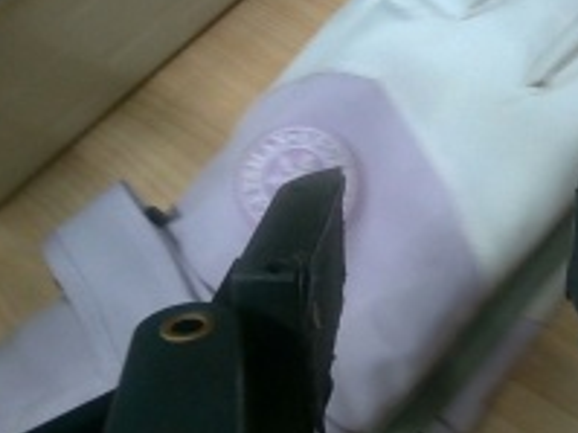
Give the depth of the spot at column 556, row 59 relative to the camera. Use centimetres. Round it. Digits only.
14
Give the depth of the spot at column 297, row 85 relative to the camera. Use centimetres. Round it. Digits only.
17
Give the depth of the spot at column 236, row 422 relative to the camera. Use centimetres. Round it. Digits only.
6
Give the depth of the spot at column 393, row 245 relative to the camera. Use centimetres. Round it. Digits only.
14
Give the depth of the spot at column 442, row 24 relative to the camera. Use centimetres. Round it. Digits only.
16
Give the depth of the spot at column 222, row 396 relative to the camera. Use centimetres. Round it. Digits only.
6
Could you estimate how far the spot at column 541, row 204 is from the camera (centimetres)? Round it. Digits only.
13
